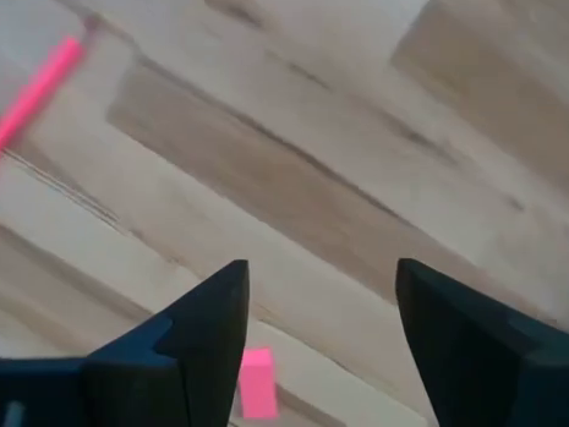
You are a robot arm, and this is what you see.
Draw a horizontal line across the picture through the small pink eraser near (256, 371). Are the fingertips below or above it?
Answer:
above
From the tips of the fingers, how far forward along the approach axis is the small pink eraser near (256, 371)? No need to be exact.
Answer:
roughly 10 cm
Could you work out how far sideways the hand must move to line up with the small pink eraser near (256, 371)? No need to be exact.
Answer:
left: 3 cm
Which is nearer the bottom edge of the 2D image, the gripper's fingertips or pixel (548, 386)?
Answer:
pixel (548, 386)
